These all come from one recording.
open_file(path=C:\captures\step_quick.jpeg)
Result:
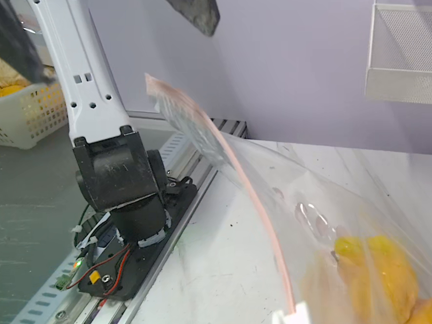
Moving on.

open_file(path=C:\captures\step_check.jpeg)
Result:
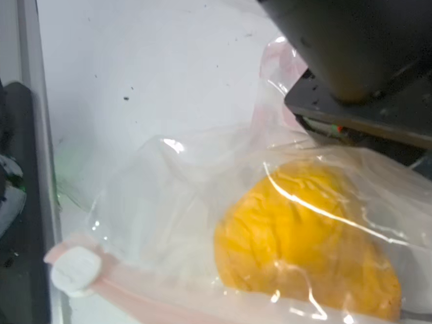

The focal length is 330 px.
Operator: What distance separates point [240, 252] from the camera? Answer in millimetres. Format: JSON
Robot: {"result_mm": 122}
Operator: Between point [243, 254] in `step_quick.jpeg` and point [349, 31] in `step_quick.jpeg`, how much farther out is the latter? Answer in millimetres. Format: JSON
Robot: {"result_mm": 102}
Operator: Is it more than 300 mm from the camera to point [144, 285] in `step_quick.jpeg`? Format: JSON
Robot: {"result": true}
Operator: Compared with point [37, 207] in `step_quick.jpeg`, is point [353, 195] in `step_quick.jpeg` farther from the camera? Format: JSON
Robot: {"result": false}
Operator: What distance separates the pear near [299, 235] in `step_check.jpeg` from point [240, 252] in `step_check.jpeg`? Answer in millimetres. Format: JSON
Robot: {"result_mm": 23}
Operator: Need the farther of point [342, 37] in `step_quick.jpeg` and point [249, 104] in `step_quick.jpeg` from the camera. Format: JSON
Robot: {"result": "point [249, 104] in `step_quick.jpeg`"}
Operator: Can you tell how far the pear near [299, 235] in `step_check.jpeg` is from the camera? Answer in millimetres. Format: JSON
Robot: {"result_mm": 115}
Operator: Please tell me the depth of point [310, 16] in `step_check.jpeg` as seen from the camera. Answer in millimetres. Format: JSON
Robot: {"result_mm": 87}
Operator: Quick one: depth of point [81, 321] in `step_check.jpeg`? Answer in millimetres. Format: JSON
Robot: {"result_mm": 222}
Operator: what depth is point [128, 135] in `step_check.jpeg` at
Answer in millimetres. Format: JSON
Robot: {"result_mm": 269}
